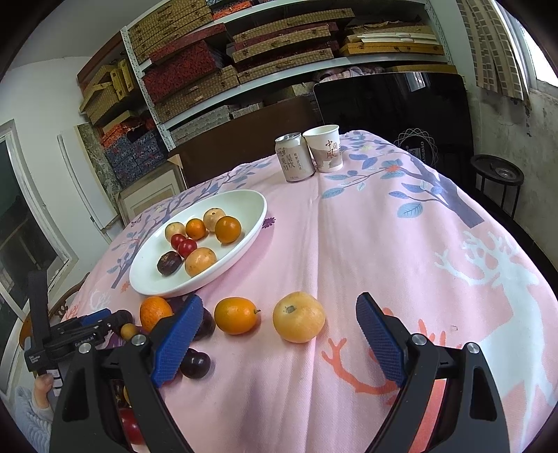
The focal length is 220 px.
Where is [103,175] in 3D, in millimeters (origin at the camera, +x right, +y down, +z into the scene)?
(-1343, -476, 1160)

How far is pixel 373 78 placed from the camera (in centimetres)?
77.2

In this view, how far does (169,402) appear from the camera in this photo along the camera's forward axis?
0.140 metres

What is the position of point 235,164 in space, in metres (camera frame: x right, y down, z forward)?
(-0.254, -0.418, 1.159)

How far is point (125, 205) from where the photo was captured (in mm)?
1251

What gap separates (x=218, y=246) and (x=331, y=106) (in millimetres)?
943

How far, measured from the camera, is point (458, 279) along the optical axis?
140 millimetres

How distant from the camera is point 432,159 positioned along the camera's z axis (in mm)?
947

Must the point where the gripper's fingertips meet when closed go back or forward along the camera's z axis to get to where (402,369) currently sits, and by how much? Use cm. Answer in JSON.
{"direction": "back", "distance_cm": 7.1}

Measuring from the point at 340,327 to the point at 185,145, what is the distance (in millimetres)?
1296

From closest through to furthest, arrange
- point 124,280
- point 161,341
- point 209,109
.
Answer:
point 161,341 → point 124,280 → point 209,109

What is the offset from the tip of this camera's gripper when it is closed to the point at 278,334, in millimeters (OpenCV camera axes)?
(-3, 48, 46)

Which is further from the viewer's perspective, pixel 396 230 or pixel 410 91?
pixel 410 91

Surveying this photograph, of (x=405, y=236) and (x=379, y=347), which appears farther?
(x=405, y=236)

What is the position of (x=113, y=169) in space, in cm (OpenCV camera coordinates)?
(-131.3, -53.4, 124.4)

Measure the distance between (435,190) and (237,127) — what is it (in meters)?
1.085

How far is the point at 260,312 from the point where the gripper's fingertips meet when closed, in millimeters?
83

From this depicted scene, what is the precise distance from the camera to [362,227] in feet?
0.777

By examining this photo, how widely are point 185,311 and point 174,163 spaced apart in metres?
1.283

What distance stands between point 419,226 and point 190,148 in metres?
1.261

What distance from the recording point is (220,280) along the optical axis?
0.850 ft

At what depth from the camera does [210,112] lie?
3.440ft

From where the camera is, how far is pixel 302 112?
0.995 metres

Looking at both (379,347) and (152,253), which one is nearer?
(379,347)

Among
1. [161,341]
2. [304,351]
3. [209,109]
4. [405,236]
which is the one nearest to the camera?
[161,341]

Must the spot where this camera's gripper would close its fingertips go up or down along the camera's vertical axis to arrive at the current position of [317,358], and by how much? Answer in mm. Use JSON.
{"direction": "down", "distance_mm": 56}

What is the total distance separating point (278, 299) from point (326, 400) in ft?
0.365
